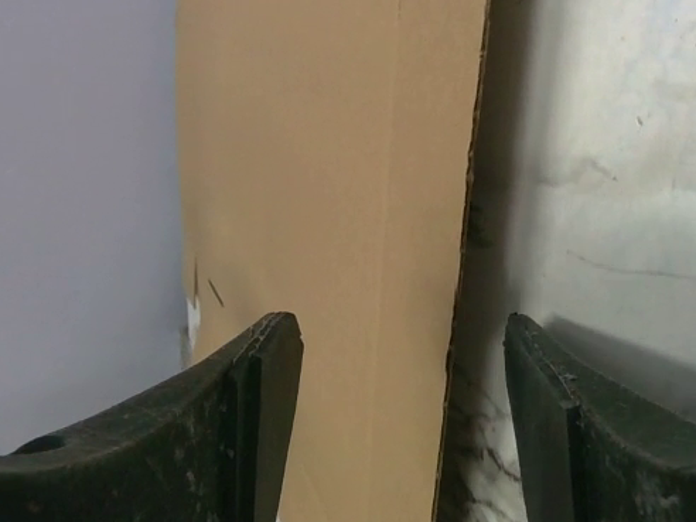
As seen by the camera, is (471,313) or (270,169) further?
(270,169)

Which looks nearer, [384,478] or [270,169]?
[384,478]

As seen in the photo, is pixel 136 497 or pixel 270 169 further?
pixel 270 169

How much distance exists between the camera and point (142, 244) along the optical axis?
29.70 inches

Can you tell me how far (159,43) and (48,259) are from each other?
27.1cm

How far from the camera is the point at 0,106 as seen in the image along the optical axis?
648 mm

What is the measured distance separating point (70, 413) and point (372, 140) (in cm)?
73.9

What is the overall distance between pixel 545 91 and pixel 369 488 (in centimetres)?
17.2

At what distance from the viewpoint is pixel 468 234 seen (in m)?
0.173

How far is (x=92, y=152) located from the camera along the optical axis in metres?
0.694

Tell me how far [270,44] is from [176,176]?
437 millimetres

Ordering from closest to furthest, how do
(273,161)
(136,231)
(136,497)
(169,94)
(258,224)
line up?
(136,497), (273,161), (258,224), (169,94), (136,231)

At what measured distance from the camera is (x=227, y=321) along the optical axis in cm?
50.5

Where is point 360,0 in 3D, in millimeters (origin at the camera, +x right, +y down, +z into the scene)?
(4, -91, 213)

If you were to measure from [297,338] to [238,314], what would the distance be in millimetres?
328

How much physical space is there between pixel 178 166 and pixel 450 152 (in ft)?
1.943

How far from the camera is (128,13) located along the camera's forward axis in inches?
25.54

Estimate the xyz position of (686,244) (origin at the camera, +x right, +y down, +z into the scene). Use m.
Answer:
(0.062, -0.003, 0.105)

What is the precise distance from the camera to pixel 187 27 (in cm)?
57.7

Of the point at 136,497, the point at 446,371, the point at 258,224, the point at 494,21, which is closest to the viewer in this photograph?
the point at 136,497

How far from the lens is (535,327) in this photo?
0.409 ft

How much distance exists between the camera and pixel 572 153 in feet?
0.428

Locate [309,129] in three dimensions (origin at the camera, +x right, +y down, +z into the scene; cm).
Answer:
(-1.7, -6.0, 28.1)
